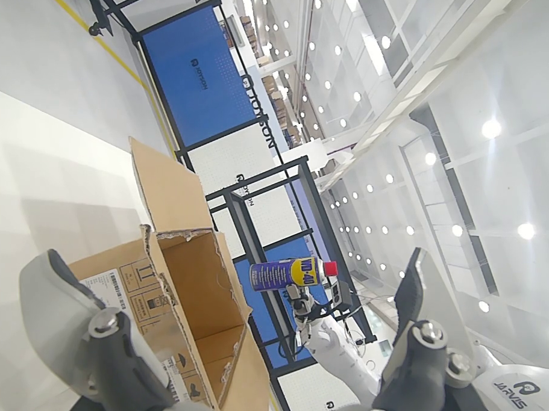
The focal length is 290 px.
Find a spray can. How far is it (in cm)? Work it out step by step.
Pixel: (302, 272)
Edge pixels: (249, 278), (337, 268)
Apparent size = √((337 − 249)² + (278 − 268)²) = 89 px
Real size ≈ 19.7 cm
Depth = focal length × real size / apparent size = 290 × 19.7 / 89 = 64.2 cm
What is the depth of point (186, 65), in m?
3.37
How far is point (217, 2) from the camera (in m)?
3.30
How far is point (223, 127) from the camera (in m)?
3.38
